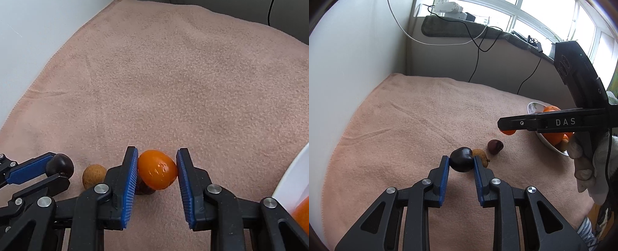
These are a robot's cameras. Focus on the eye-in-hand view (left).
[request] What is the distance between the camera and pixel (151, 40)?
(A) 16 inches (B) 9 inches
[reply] (B)
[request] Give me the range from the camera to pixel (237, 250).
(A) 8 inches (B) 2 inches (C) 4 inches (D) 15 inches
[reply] (B)
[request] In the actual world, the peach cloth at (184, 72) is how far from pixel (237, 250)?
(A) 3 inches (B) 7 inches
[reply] (B)
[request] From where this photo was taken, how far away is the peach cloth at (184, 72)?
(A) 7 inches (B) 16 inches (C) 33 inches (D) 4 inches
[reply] (A)
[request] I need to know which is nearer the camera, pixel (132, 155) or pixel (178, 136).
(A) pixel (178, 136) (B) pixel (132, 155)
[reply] (B)
